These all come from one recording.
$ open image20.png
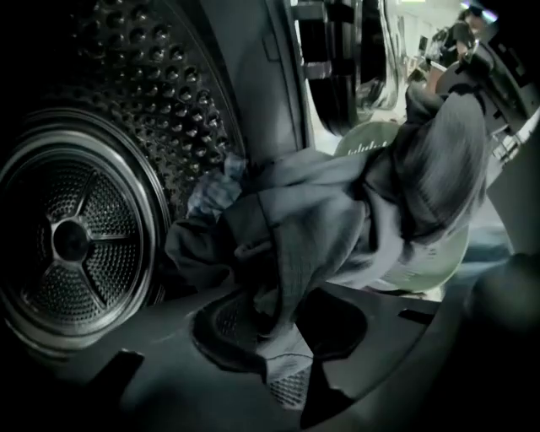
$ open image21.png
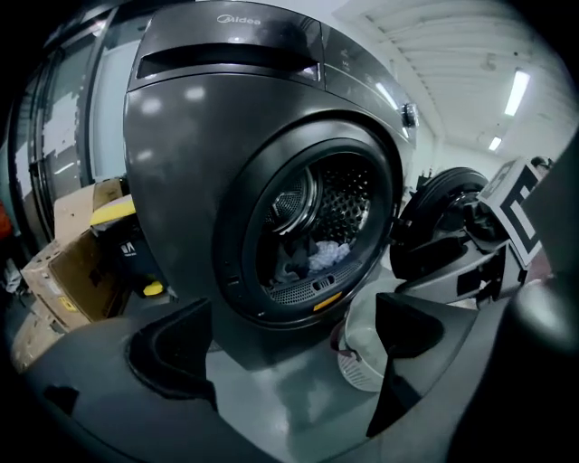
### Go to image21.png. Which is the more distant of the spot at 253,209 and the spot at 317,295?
The spot at 317,295

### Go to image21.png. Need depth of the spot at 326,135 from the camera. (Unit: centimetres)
Approximately 15.6cm

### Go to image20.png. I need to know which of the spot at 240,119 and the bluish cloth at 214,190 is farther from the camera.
The bluish cloth at 214,190

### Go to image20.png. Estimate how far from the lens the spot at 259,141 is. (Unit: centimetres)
Approximately 15.6cm

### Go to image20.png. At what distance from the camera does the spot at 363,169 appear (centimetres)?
Approximately 12.1cm

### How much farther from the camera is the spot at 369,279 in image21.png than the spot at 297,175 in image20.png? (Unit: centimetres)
31.3cm

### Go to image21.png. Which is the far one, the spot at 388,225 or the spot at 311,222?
The spot at 311,222

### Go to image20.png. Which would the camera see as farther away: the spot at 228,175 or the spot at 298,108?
The spot at 228,175

